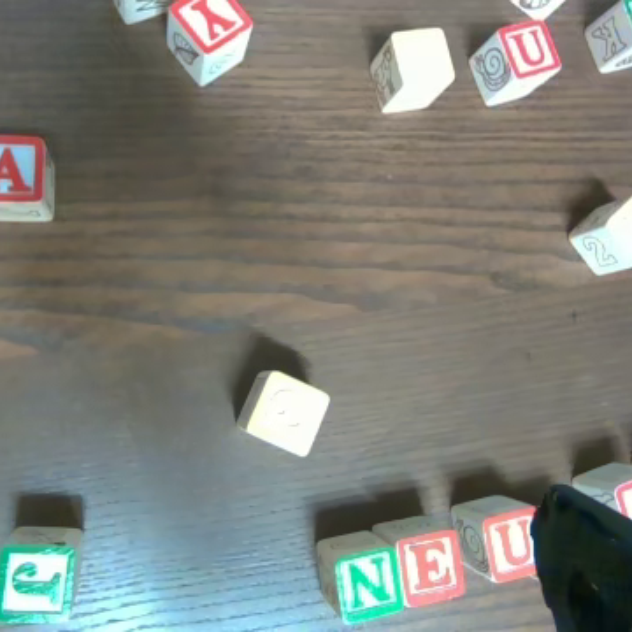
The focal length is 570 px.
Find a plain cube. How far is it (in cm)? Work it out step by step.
Location: (285, 413)
Edge pixels: (247, 396), (320, 427)
Apparent span = √((320 - 247)² + (427 - 396)²) = 79 px
Physical span ≈ 3.6 cm
Distance from the camera = focal length × physical span / apparent span = 570 × 3.6 / 79 = 26.0 cm
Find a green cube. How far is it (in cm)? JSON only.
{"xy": [35, 580], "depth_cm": 23.0}
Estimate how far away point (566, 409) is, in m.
0.314
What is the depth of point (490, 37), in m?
0.333
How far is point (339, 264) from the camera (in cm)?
30.0
